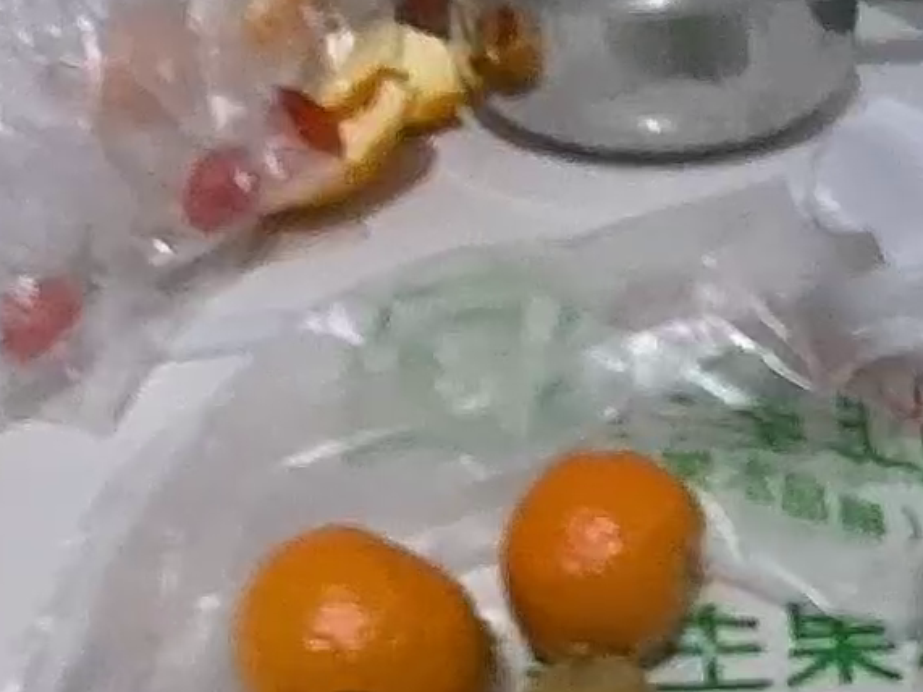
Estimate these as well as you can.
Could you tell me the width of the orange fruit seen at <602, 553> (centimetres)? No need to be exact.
3

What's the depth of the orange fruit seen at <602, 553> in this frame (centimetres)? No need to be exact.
17

